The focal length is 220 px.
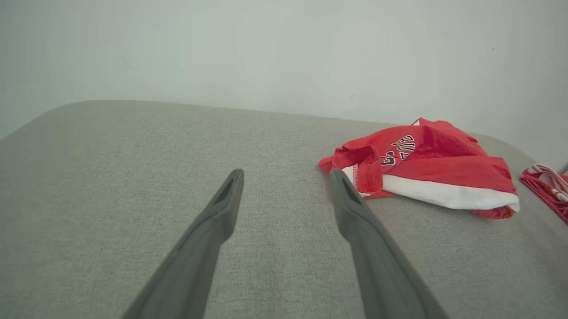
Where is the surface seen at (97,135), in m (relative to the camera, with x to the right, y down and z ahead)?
(-0.244, -0.021, 0.279)

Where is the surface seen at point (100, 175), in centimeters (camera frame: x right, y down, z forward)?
(-19.2, 2.5, 22.3)

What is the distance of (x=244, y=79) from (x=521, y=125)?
1006 millimetres

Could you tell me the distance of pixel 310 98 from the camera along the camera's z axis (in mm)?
595

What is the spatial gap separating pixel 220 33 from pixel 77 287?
49.2 centimetres

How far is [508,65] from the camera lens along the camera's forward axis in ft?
2.01

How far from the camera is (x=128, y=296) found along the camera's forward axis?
0.15m

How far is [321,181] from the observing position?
260 mm

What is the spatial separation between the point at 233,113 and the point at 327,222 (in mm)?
263

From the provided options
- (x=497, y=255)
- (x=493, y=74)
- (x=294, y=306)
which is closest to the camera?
(x=294, y=306)

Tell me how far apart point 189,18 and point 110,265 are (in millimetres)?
480

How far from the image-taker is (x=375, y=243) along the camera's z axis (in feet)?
0.21

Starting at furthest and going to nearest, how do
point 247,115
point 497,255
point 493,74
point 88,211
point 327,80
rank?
point 493,74 > point 327,80 > point 247,115 > point 497,255 > point 88,211

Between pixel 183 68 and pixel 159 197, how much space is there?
402mm

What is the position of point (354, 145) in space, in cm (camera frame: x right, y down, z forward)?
(8.9, -0.8, 27.1)

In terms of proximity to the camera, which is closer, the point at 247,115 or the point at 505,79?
the point at 247,115

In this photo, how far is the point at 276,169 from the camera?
0.878ft

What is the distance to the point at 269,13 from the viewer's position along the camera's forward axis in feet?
1.54

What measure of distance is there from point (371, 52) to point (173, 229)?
576 mm

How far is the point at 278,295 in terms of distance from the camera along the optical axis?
0.16 m

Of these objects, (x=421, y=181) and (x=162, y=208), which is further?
(x=421, y=181)

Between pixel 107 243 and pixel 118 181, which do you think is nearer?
pixel 107 243

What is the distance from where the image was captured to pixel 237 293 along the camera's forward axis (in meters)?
0.16
